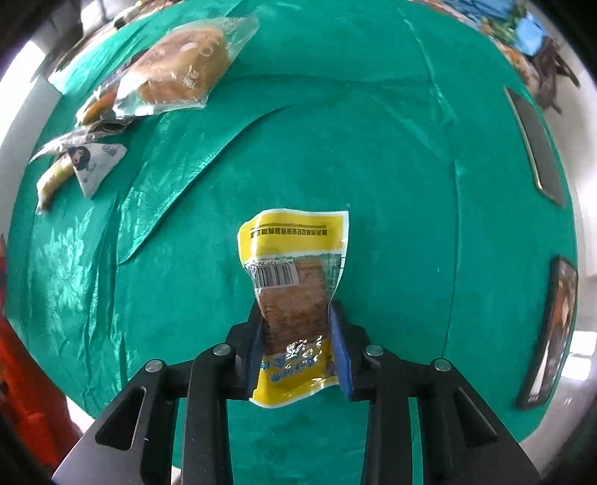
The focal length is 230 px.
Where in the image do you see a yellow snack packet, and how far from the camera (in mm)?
(295, 276), 111 mm

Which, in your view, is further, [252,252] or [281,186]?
[281,186]

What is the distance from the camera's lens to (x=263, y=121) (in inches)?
6.63

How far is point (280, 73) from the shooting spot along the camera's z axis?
177mm

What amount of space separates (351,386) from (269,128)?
0.179 metres

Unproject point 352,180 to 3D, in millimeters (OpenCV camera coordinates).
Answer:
(41, -49, 157)

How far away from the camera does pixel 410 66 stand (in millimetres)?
174

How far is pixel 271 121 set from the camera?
168 mm

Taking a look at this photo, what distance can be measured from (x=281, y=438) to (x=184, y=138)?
0.264 m

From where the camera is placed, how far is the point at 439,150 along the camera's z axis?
0.516ft

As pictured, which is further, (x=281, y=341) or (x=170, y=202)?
(x=170, y=202)

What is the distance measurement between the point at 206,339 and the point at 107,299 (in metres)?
0.111

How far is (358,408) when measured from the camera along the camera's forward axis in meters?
0.134

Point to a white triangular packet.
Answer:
(95, 164)

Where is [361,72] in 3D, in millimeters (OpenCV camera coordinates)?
(66, -176, 173)

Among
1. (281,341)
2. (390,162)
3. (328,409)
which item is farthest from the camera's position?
(390,162)

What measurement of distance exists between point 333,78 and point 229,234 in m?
0.173

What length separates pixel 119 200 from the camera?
168 millimetres

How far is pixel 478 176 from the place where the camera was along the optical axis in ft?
0.499
